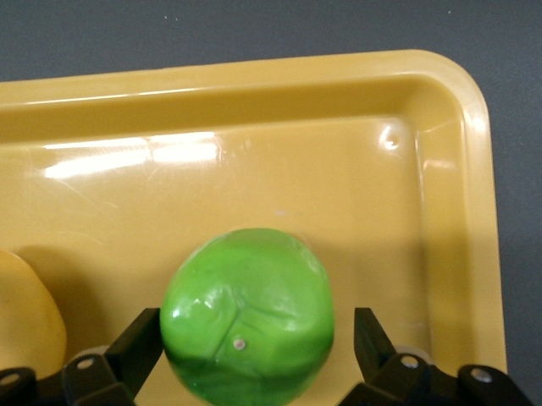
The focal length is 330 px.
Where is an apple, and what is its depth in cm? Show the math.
Position in the image: (247, 315)
Edge pixels: (160, 317), (334, 317)
Size in the image = 334 - 160 = 174 px
Physical size ≈ 6.9 cm
Depth = focal length * physical size / size in the image = 330 * 6.9 / 174 = 13.1 cm
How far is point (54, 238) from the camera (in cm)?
18.9
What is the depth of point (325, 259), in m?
0.186
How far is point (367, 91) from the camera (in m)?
0.163
